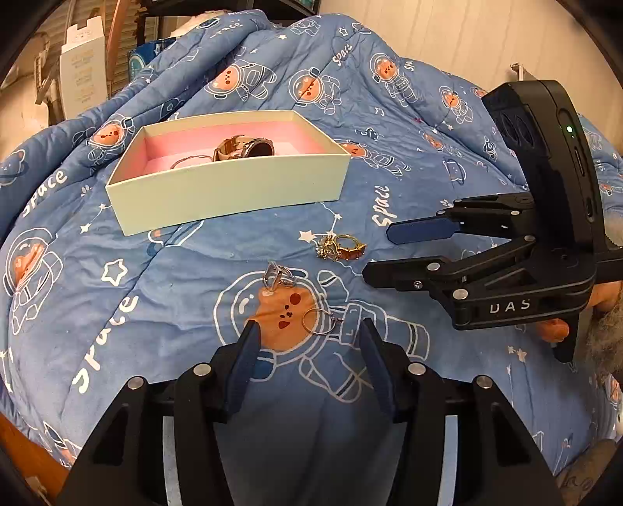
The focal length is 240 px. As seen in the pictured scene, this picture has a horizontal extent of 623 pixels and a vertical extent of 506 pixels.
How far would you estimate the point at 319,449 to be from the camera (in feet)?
0.271

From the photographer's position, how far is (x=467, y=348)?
13.0cm

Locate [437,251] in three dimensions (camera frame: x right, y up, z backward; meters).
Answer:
(0.115, 0.010, -0.196)

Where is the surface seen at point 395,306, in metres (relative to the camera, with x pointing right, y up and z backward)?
(0.055, -0.029, -0.148)

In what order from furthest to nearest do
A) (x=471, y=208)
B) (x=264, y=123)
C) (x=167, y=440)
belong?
(x=264, y=123) > (x=471, y=208) > (x=167, y=440)

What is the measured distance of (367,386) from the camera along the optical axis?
0.107 meters

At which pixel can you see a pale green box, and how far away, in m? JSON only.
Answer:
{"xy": [230, 195], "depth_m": 0.172}

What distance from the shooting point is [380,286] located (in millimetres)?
148

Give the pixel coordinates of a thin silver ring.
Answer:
[316, 321]

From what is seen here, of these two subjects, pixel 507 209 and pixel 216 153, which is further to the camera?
pixel 216 153

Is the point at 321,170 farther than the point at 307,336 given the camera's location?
Yes

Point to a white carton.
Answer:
(82, 74)

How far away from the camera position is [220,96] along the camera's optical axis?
28.5cm

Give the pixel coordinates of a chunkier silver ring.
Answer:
(278,277)

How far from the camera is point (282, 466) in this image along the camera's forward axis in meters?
0.075

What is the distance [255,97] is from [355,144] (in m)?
0.181

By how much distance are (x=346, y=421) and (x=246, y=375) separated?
0.052m

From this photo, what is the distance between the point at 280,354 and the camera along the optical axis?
0.117 m

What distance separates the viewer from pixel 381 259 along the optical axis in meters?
0.179

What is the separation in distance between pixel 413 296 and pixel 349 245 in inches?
2.48

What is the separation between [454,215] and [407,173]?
0.164 meters
